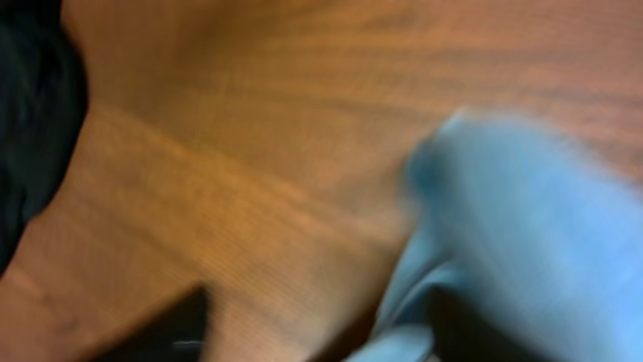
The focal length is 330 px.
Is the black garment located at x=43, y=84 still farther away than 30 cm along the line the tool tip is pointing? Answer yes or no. No.
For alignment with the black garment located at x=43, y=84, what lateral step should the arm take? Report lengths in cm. left by 22.2
